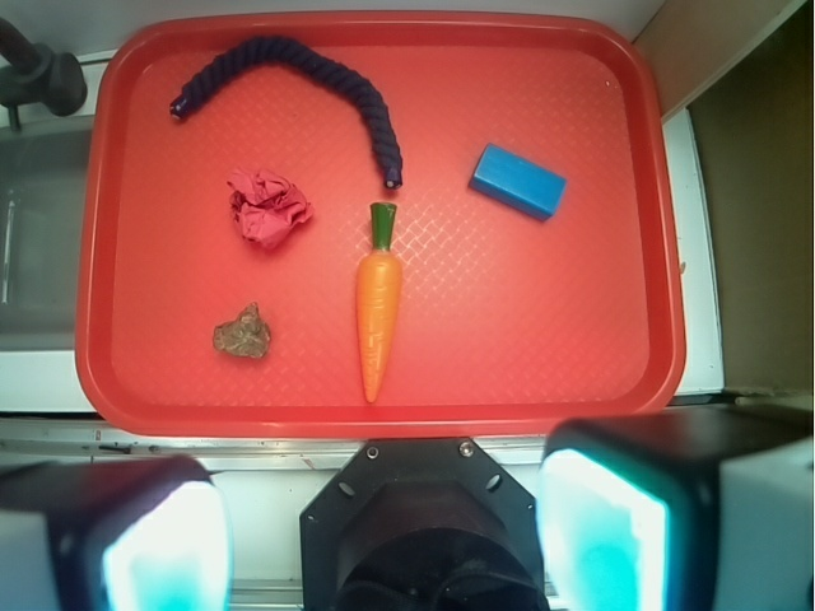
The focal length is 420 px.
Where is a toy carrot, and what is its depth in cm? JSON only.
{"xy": [377, 273], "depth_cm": 26.1}
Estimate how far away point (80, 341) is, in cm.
25.2
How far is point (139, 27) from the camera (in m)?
0.279
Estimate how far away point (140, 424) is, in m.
0.250
